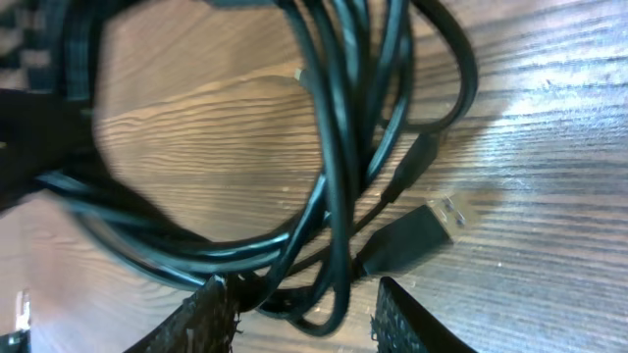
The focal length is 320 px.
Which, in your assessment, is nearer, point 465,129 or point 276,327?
point 465,129

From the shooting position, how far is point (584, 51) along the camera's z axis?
0.123 m

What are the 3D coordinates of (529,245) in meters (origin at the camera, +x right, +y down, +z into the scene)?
(0.094, 0.031, 0.136)

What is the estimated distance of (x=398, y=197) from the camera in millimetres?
170

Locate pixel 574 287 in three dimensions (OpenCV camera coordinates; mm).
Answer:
(107, 46, 128)

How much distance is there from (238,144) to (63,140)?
6.01 inches

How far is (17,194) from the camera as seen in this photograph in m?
0.085

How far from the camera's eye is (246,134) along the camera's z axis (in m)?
0.237

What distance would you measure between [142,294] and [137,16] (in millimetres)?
297

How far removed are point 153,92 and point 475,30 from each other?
0.289m

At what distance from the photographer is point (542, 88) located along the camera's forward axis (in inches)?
5.17

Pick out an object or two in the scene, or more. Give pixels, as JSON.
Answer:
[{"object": "USB-A plug", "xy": [438, 225]}]

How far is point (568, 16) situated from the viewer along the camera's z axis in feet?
0.411

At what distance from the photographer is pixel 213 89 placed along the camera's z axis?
0.258 m

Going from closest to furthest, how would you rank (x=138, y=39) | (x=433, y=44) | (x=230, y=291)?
1. (x=230, y=291)
2. (x=433, y=44)
3. (x=138, y=39)

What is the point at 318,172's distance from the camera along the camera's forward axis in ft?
0.657

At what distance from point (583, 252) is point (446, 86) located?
3.52 inches

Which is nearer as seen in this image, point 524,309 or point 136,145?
point 524,309
